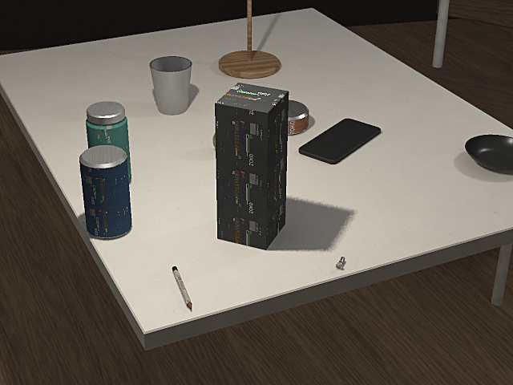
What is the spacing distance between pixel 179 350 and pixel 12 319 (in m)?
0.457

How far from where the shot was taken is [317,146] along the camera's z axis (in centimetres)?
151.5

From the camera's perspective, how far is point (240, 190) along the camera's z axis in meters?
1.221

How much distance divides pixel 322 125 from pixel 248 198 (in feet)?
1.392

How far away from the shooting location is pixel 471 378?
2108 mm

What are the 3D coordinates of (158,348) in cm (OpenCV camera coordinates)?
(-24.3, 38.5, 219.5)

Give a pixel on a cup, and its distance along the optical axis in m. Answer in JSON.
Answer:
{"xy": [171, 83], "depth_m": 1.598}

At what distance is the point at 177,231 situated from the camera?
1296mm

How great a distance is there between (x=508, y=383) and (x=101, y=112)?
1.255 m

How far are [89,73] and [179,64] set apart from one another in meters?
0.253

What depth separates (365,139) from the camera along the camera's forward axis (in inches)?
60.64

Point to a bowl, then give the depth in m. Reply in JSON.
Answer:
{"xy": [491, 151], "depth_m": 1.512}

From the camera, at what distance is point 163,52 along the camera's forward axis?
6.275 feet

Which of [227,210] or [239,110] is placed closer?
[239,110]

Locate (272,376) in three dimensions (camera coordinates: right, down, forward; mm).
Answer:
(39, 437, 2109)

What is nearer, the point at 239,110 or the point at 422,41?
the point at 239,110

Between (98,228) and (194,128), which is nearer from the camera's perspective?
(98,228)

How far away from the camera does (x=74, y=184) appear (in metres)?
1.414

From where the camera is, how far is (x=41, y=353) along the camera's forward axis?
2176 mm
